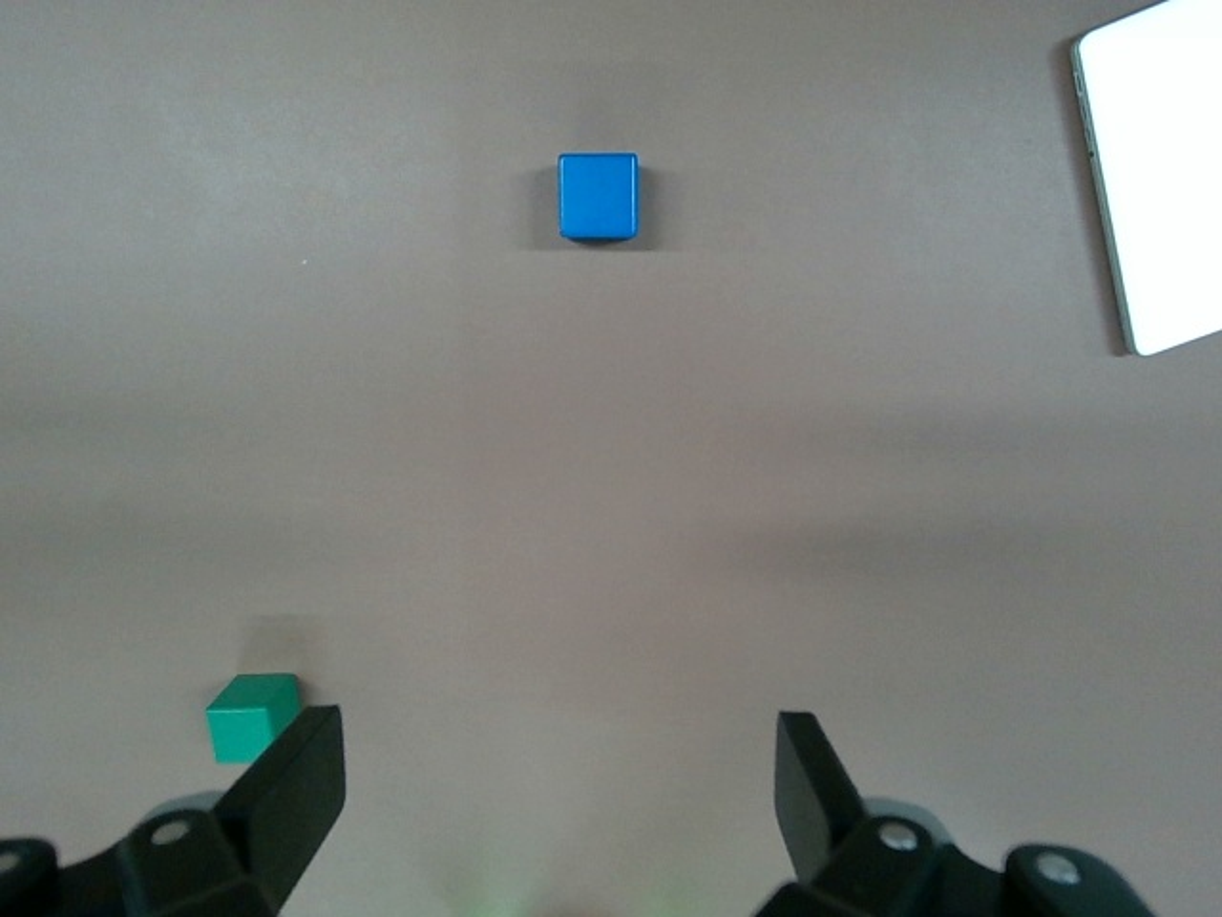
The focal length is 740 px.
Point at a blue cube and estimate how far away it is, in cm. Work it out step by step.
Pixel: (598, 197)
Edge pixels: (599, 153), (599, 241)
Size in pixels = 241 - 153 = 88 px
True size ≈ 5.2 cm
Depth = focal length · true size / size in pixels = 740 · 5.2 / 88 = 43.7 cm
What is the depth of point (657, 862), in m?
0.653
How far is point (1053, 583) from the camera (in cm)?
58.2
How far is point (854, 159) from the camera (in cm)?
50.0
